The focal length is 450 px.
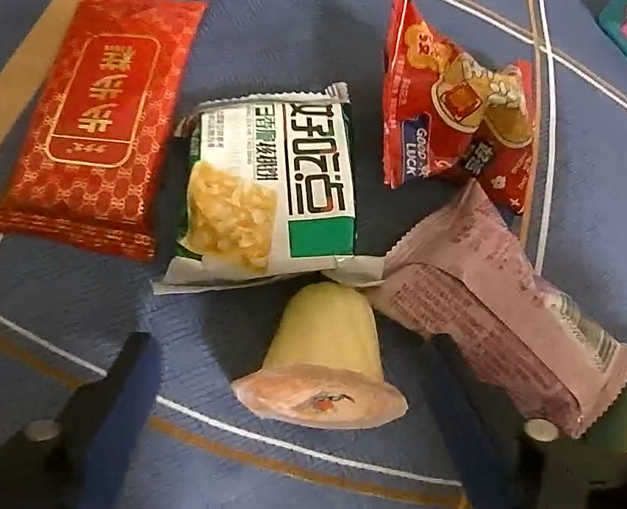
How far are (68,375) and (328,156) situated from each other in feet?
0.356

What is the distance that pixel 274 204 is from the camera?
0.131m

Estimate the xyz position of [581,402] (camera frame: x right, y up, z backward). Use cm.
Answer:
(8.6, -4.9, -12.1)

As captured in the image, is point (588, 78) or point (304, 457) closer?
point (304, 457)

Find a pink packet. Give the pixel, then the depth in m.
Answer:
(495, 315), 0.127 m

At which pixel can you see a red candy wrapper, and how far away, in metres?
[459, 117], 0.142 metres

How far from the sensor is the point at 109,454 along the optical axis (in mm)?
75

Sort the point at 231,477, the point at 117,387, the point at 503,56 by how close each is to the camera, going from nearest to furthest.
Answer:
the point at 117,387, the point at 231,477, the point at 503,56

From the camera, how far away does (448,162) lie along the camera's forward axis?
151mm

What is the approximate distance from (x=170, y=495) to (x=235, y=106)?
12.7 centimetres

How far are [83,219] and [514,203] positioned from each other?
0.528ft

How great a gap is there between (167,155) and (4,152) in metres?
0.066

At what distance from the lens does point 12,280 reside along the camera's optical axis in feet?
0.420

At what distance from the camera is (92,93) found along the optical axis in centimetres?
14.4

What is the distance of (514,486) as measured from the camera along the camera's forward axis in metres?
0.067

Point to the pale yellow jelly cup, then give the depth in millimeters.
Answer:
(324, 363), 110 millimeters

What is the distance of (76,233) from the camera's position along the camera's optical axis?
0.135 metres

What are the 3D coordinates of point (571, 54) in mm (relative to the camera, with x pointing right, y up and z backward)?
(159, 117, -222)

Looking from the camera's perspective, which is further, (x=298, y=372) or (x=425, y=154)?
(x=425, y=154)

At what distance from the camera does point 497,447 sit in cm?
7.5
